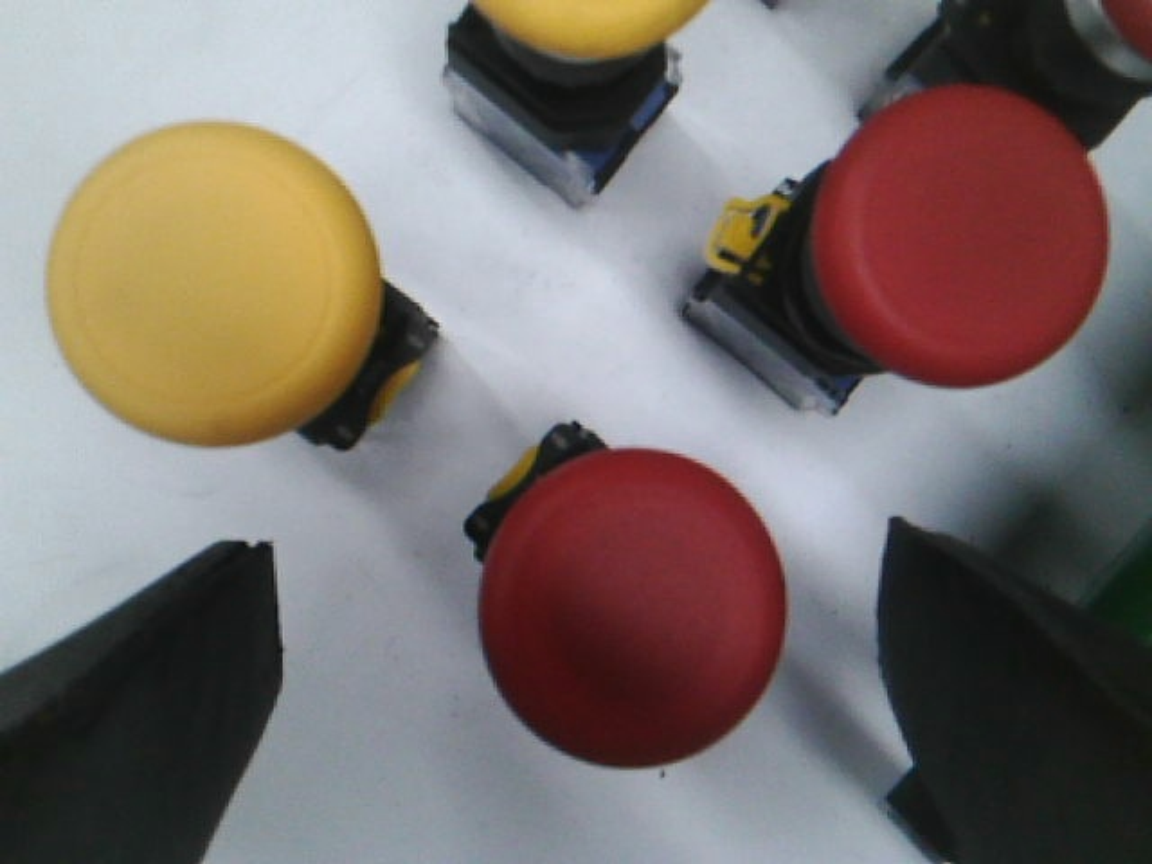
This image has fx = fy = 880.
From this camera angle, which side of the red button @ (634, 589) should you avoid searching to find the yellow button @ (213, 265): right or left? right
If a robot asked for the leftmost of the red button @ (634, 589) and the yellow button @ (213, 265) picked the red button @ (634, 589), did it make a mistake? yes
